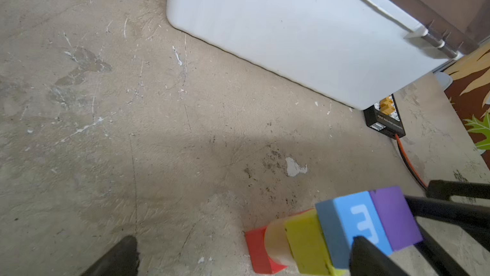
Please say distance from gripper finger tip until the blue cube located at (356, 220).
About 2.3in.
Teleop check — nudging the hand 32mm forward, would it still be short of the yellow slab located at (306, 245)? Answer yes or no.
No.
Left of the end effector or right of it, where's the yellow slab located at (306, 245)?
Right.
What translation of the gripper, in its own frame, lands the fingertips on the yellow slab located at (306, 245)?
1.4in to the right; 0.9in down; 0.8in forward.
